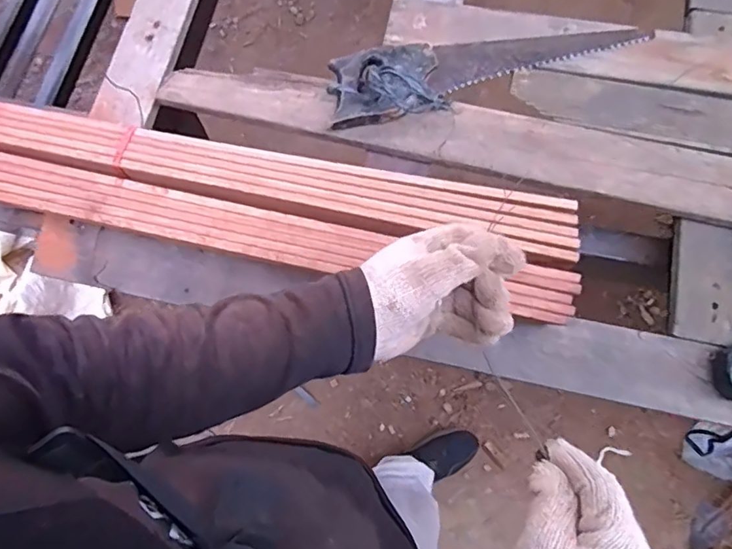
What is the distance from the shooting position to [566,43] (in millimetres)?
741

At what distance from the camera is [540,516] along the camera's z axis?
35.3 centimetres

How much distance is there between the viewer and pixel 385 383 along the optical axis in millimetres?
1366

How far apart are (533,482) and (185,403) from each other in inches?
9.99

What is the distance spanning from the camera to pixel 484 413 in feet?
4.401

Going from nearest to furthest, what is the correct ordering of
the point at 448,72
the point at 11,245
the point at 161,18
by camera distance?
the point at 448,72 < the point at 161,18 < the point at 11,245

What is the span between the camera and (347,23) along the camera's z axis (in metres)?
1.778

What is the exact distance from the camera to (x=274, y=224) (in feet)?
2.036

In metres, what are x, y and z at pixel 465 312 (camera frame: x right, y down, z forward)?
(0.080, 0.031, 0.424)

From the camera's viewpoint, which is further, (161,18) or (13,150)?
(161,18)

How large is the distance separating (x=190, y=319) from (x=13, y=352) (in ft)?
0.359

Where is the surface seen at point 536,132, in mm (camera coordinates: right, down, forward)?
(227, -190, 707)

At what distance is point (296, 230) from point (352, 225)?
0.226ft

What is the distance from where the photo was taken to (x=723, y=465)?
133.3 centimetres

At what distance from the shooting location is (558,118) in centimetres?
71.2

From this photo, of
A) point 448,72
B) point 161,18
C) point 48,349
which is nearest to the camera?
point 48,349

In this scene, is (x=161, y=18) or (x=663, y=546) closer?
(x=161, y=18)

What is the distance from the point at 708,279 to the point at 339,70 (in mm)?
549

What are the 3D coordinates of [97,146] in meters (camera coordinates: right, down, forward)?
(-0.340, -0.162, 0.640)

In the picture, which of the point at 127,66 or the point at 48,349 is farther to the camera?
the point at 127,66

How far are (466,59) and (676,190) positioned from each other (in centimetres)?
32.5

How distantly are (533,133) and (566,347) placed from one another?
286mm

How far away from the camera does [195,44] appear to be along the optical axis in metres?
0.841
